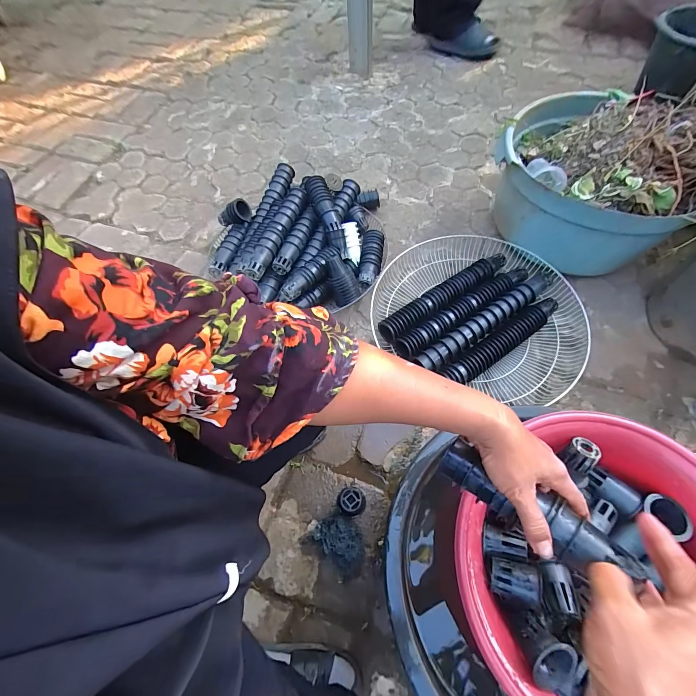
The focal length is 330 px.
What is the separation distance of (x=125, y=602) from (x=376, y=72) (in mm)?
1559

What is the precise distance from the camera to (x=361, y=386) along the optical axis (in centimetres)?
24.9

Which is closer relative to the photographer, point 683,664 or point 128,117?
point 683,664

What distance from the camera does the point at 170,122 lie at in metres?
1.225

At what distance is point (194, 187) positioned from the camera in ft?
3.401

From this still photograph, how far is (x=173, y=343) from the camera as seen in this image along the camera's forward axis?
7.54 inches

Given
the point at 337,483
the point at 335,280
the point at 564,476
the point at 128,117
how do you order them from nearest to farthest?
the point at 564,476
the point at 337,483
the point at 335,280
the point at 128,117

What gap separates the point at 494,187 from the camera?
36.12 inches

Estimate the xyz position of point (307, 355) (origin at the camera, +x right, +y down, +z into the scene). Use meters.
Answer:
(-0.028, 0.006, 0.231)

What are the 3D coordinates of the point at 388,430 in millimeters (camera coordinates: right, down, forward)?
(82, 167, 663)

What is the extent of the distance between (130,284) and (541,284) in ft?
2.564

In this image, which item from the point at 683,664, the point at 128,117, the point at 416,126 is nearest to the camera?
the point at 683,664

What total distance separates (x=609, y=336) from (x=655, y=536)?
2.058 ft

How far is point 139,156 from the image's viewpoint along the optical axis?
111.8 cm

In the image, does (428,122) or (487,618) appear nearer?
(487,618)

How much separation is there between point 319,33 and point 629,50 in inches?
49.31

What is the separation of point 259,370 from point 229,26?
1.939 meters

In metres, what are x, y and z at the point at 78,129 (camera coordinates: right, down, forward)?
(-0.998, -0.808, 1.213)

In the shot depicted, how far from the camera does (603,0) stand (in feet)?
4.407

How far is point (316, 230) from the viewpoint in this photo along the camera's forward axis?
791 millimetres

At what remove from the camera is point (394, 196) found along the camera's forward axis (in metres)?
0.965

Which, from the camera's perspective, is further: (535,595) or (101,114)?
(101,114)

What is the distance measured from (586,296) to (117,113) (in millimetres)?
1695
